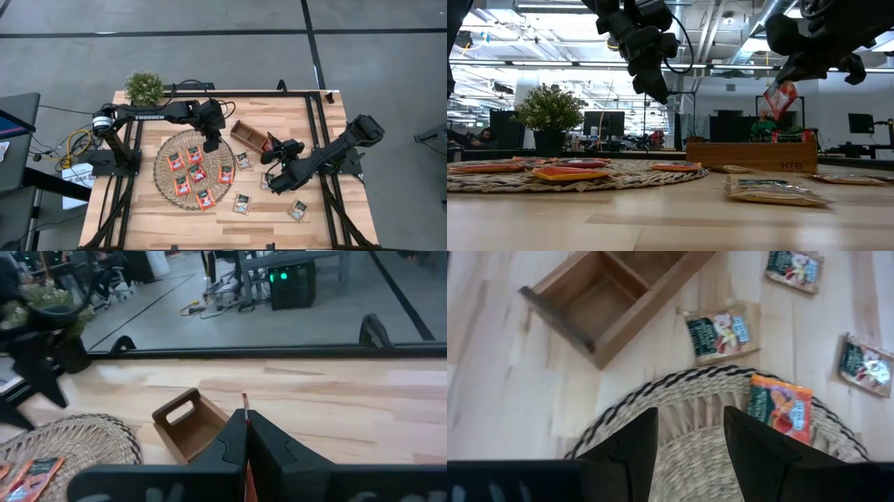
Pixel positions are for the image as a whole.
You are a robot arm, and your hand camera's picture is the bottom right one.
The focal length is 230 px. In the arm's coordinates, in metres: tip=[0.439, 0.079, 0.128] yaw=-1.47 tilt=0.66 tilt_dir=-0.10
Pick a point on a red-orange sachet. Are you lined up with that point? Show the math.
Red-orange sachet: pixel (781, 405)
Spot straight below the gripper: (664, 433)
Offset right in the image ≈ 0.124 m
Offset up in the image ≈ 0.028 m
Image right, in the arm's axes = (cos(yaw), sin(yaw)) = (cos(-1.47), sin(-1.47)) = (0.101, -0.995)
Image up, in the arm's axes = (-sin(yaw), cos(yaw)) = (0.995, 0.101)
Move = offset right × image right + offset up × image up = 0.124 × (0.101, -0.995) + 0.028 × (0.995, 0.101) = (0.040, -0.121) m
Goal = tip + move = (0.439, 0.079) + (0.040, -0.121) = (0.479, -0.042) m
Distance to move = √(0.040² + (-0.121)²) = 0.127 m
Lined up (within 0.02 m)? 0.127 ≥ 0.02, so no
